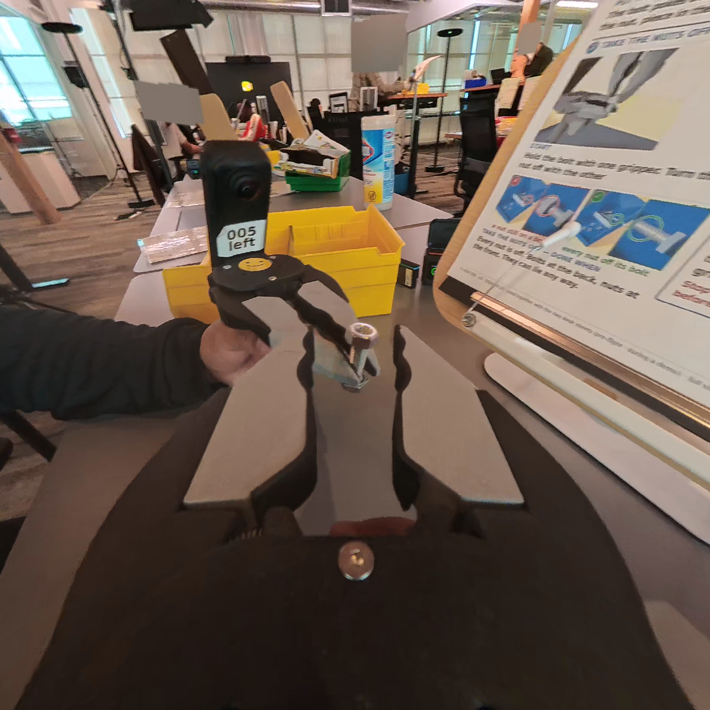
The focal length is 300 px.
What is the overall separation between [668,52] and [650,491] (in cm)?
28.5

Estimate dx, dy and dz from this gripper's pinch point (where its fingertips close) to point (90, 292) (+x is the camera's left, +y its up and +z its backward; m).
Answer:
(2.025, 0.463, -2.128)

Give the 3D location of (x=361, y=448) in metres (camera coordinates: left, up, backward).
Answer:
(-0.006, -0.082, -0.261)

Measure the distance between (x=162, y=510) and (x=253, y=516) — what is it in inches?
0.71

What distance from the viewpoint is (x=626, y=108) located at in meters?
0.191

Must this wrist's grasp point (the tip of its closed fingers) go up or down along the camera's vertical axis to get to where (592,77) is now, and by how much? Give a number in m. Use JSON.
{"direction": "up", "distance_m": 0.179}

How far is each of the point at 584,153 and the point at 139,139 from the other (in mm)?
4726

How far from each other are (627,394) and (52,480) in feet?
1.409

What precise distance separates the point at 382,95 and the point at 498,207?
5.095m

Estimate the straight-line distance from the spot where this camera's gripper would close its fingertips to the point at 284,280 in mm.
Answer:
106

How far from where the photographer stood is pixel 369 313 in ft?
1.382

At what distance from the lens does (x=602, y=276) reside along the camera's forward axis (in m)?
0.193

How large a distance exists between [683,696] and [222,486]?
79 mm

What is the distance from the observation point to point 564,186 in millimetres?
216

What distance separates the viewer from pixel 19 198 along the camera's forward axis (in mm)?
4082

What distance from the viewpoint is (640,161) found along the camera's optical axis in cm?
18.4

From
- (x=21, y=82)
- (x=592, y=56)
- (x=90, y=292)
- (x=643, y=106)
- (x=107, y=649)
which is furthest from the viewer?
(x=21, y=82)

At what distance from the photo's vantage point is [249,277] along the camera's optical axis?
22.7 cm

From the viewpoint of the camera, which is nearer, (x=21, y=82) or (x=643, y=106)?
(x=643, y=106)

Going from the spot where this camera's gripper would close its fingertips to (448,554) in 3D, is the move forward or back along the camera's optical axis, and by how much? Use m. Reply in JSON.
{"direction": "back", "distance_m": 0.102}

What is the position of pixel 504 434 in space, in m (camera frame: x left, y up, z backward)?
(-0.039, -0.021, -0.079)

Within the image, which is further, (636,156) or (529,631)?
(636,156)

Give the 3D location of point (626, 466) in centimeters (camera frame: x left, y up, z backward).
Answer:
(-21.3, -8.7, -23.4)

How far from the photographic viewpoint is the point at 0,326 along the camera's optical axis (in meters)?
0.283

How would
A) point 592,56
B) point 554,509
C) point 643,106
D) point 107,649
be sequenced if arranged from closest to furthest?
point 107,649 → point 554,509 → point 643,106 → point 592,56

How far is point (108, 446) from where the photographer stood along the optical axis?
275mm
